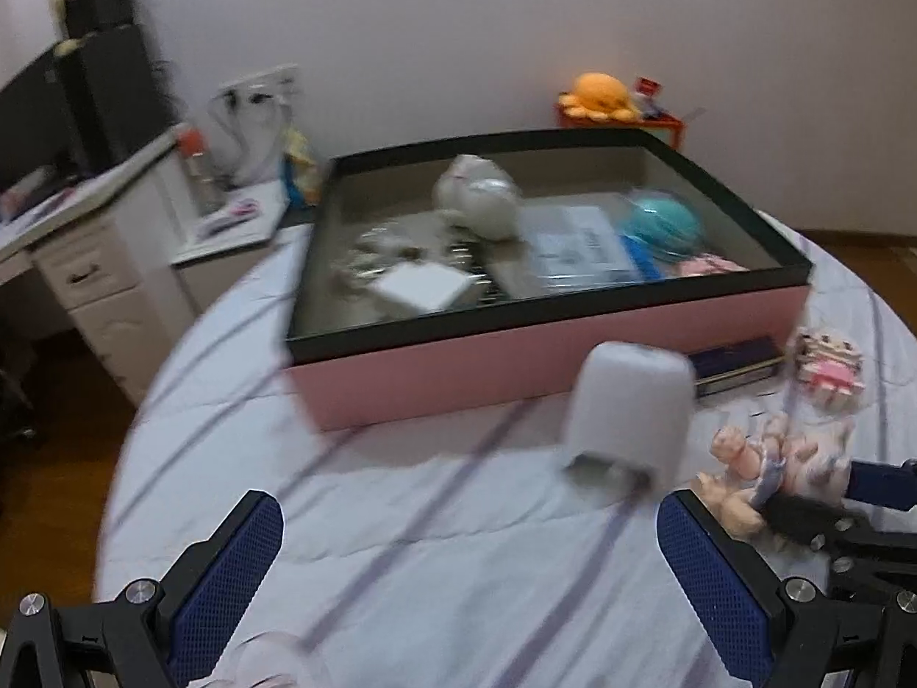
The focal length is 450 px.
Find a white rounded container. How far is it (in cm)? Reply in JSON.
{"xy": [623, 423], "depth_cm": 16.7}
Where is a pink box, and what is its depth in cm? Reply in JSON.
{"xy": [476, 363], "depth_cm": 20.3}
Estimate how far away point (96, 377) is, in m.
1.36
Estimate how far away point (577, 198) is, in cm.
36.6
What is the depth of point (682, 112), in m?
1.20
